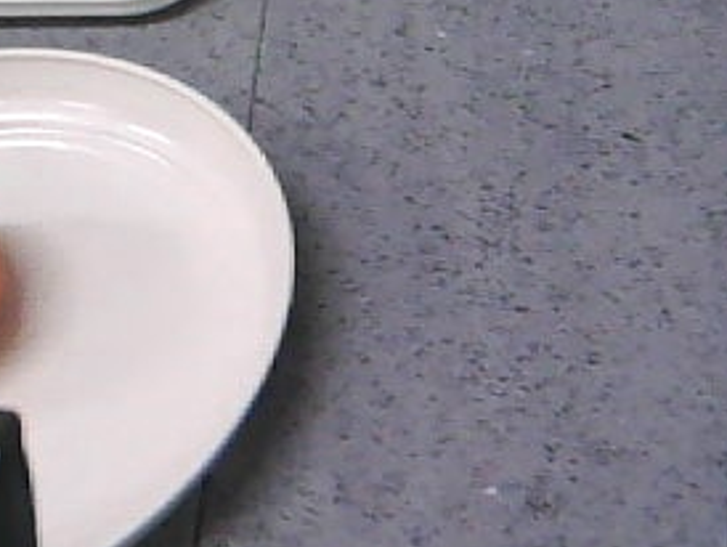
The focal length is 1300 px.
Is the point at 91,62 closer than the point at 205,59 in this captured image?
Yes

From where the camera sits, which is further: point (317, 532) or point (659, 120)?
point (659, 120)

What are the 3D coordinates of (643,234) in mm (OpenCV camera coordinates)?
(81, -11, 380)

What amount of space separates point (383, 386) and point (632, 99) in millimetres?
135

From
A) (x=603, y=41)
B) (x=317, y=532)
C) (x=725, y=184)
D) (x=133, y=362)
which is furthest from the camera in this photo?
(x=603, y=41)

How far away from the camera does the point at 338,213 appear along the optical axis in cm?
39.6

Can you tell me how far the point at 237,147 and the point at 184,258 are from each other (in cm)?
3.6

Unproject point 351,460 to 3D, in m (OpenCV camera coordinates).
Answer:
(-0.003, 0.047, 0.340)

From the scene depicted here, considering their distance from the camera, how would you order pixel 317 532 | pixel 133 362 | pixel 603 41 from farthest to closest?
pixel 603 41, pixel 133 362, pixel 317 532

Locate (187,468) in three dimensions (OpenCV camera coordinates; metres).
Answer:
(-0.041, 0.045, 0.313)

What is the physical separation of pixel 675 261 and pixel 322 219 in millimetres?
104

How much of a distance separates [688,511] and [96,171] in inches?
7.99

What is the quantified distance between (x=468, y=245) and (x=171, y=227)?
8.9 cm

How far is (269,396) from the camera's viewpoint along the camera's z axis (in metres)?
0.35

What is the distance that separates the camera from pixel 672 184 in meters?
0.39

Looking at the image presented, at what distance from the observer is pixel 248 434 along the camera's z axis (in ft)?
1.14

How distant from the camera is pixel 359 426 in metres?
0.35

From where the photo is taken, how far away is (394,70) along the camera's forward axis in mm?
438

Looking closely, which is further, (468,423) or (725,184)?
(725,184)

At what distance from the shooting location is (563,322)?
14.26 inches

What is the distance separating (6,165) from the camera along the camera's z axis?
41.4 centimetres

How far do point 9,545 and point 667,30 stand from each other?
37.4cm

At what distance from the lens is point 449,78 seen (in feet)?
1.42
